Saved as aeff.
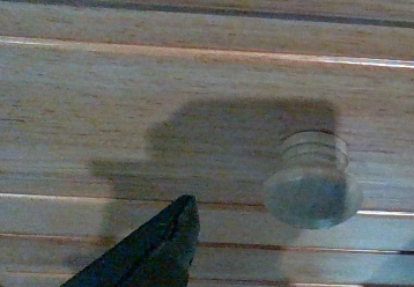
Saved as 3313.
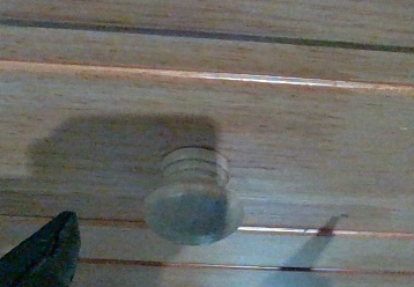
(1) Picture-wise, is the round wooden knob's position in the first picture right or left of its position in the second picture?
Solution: right
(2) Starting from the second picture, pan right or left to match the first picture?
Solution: left
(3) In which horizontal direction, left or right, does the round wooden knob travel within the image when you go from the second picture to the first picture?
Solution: right
